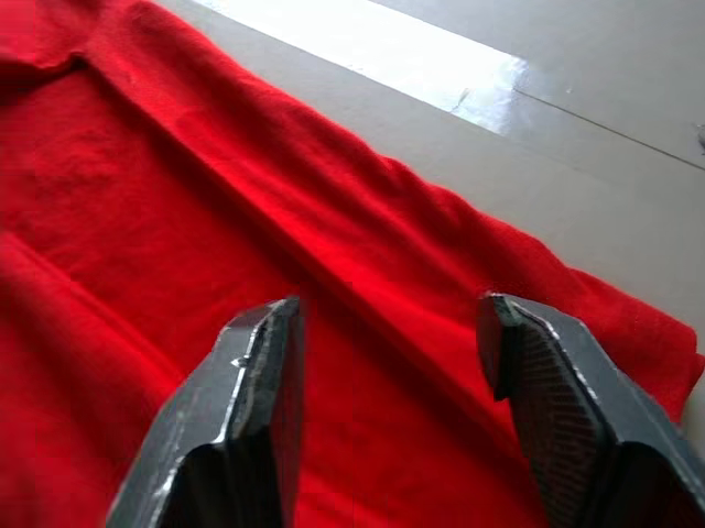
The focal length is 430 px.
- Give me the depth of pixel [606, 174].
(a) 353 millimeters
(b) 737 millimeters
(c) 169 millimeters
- (c) 169 millimeters
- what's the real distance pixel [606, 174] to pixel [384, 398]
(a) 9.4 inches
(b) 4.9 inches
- (b) 4.9 inches
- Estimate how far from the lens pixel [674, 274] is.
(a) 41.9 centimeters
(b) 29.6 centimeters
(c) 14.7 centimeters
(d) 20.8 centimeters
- (c) 14.7 centimeters
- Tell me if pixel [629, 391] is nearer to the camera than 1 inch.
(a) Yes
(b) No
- (b) No
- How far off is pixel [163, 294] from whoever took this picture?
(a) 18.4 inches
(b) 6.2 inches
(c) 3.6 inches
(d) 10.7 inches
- (b) 6.2 inches
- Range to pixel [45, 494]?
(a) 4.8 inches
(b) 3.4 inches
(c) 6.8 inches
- (a) 4.8 inches
